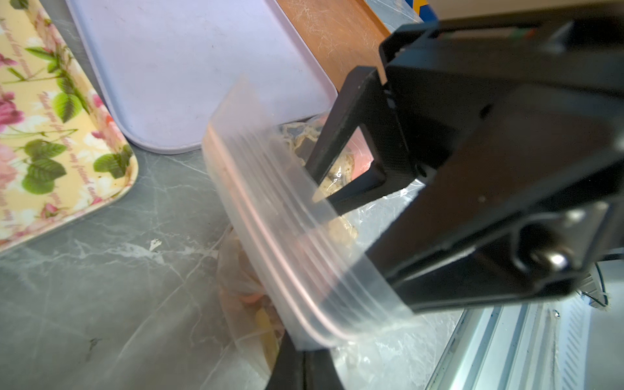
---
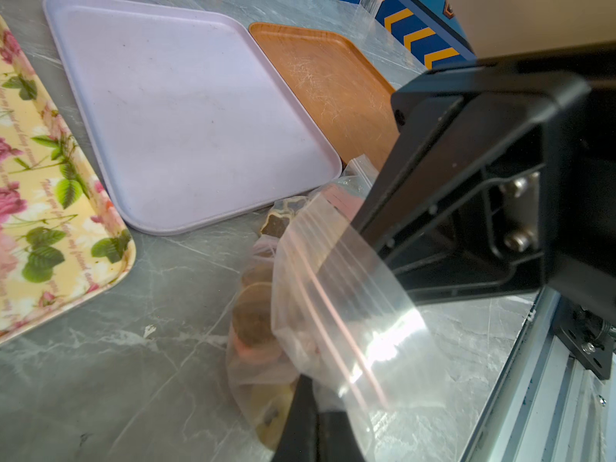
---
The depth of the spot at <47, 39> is 0.261 m.
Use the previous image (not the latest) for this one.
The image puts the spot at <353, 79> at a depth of 0.106 m.
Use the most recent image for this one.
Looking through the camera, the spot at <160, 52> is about 0.305 m away.
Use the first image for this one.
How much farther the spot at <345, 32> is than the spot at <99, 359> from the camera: 0.249 m.
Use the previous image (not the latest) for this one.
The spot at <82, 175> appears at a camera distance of 0.141 m.
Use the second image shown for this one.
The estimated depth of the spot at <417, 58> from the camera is 0.693 m.
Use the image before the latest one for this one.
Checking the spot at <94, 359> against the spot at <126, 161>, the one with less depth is the spot at <94, 359>.
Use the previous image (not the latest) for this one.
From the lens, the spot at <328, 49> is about 0.320 m away.
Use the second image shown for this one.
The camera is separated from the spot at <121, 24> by 0.307 m.
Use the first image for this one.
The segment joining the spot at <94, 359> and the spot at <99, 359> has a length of 0.002 m.
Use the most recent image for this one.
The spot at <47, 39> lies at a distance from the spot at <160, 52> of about 0.097 m.
